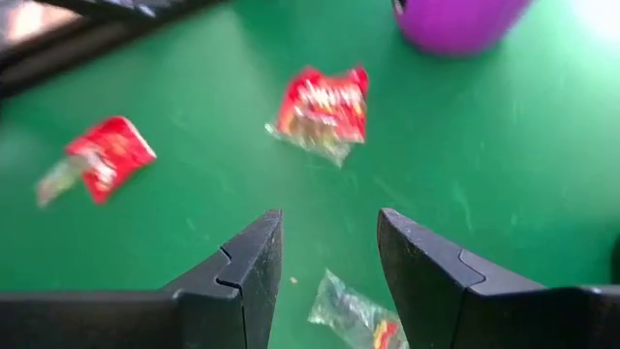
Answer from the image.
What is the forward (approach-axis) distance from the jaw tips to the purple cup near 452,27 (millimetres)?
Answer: around 185 mm
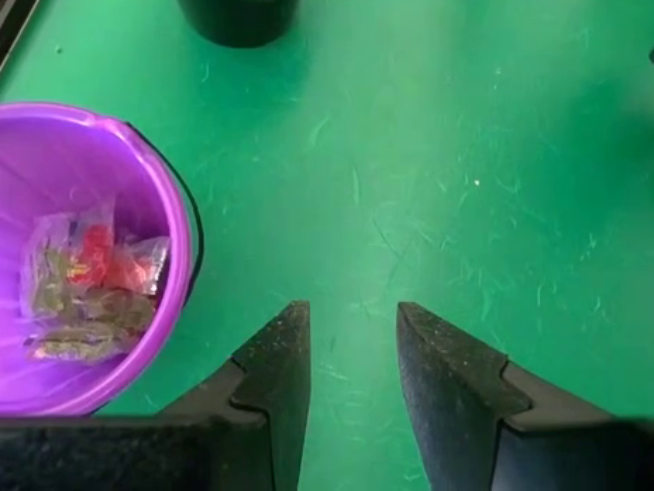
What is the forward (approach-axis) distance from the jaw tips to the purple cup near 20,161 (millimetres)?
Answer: around 172 mm
